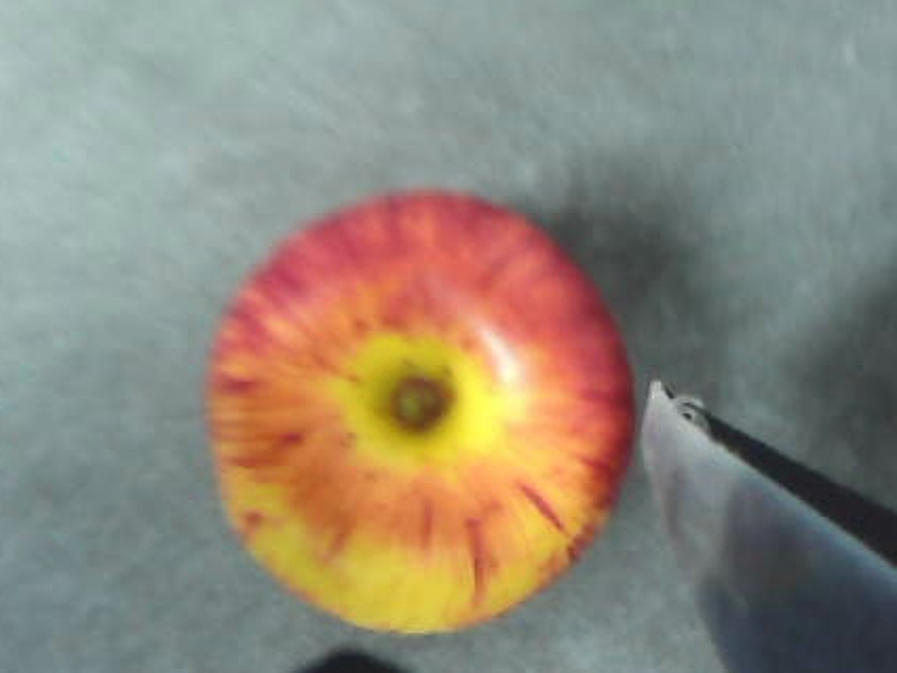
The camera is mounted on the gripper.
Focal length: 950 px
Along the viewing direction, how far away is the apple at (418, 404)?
~0.136 meters
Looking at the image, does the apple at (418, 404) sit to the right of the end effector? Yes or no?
Yes
